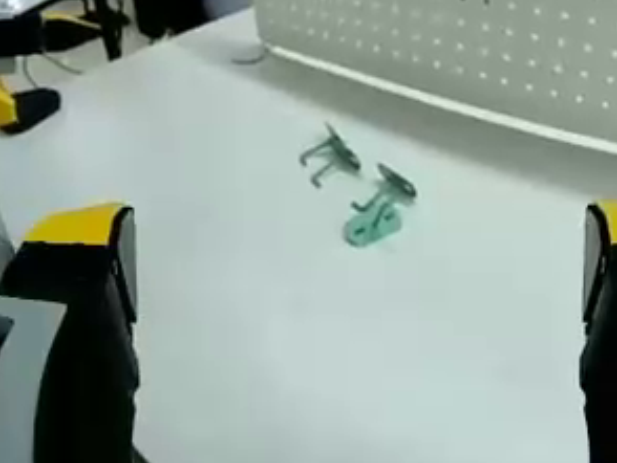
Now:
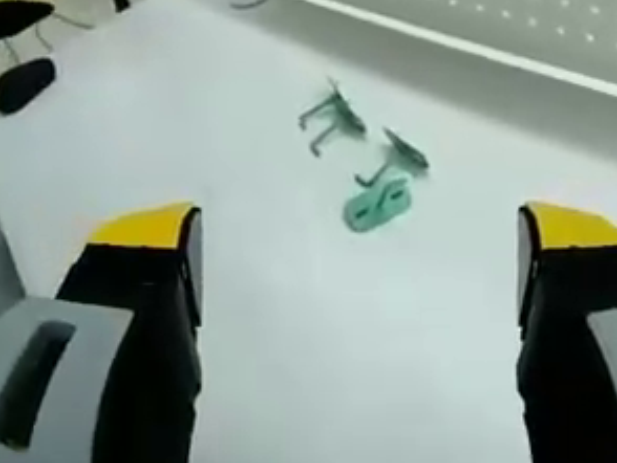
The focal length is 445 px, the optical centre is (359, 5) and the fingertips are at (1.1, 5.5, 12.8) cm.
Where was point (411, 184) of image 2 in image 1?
[401, 209]
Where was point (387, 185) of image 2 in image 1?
[380, 209]
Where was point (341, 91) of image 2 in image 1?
[338, 133]
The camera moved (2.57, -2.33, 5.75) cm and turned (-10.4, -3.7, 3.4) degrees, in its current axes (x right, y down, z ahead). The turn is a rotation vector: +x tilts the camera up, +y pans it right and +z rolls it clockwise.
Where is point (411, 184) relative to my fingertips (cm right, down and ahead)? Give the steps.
Match in image 1: (401, 209)
Lens distortion: too large to triangulate
Depth: about 28.4 cm
Right of the camera: about 3.5 cm
Down from the camera: about 12.2 cm
Offset = (right, down, depth) - fingertips = (3.5, 12.2, 28.4) - (1.1, 5.5, 12.8) = (2.4, 6.7, 15.6) cm
Would closing now pinch that exact spot? no
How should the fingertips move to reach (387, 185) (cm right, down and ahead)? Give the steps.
Match in image 1: (380, 209)
Lens distortion: too large to triangulate
Depth: about 27.6 cm
Right of the camera: about 1.9 cm
Down from the camera: about 11.9 cm
Offset = (right, down, depth) - fingertips = (1.9, 11.9, 27.6) - (1.1, 5.5, 12.8) = (0.8, 6.4, 14.8) cm
Would closing now pinch that exact spot? no
